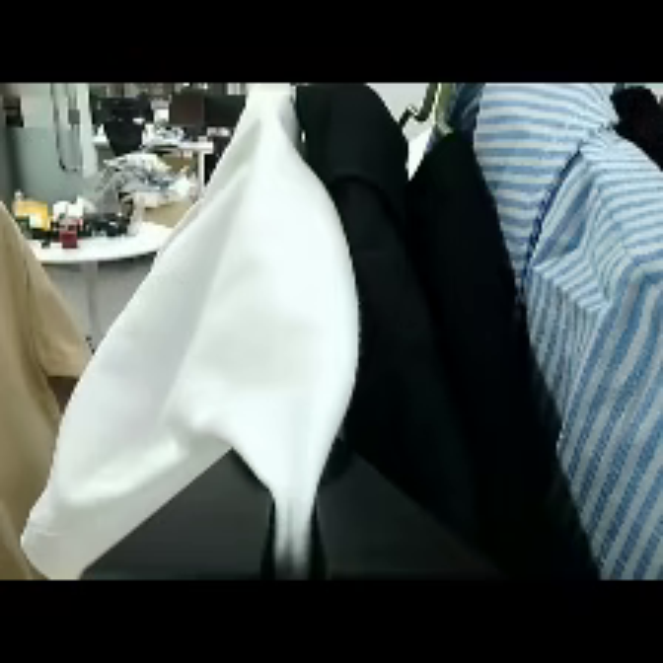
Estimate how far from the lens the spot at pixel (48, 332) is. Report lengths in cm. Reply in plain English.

Along the camera's viewing axis, the spot at pixel (48, 332) is 91.4 centimeters out.

